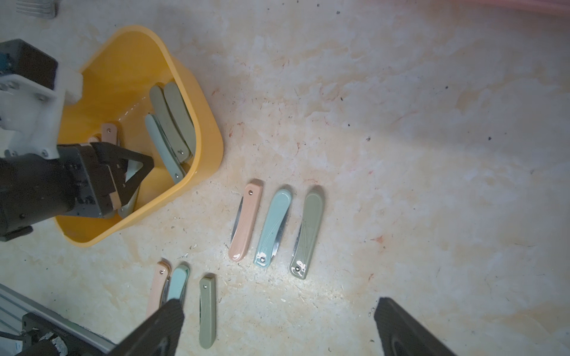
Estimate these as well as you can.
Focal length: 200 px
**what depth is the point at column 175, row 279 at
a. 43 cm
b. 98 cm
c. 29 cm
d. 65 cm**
c. 29 cm

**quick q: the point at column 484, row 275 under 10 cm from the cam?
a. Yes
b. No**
b. No

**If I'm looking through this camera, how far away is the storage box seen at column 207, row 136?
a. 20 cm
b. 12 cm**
a. 20 cm

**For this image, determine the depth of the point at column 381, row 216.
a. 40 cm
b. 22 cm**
b. 22 cm

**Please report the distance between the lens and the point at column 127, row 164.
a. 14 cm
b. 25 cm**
b. 25 cm

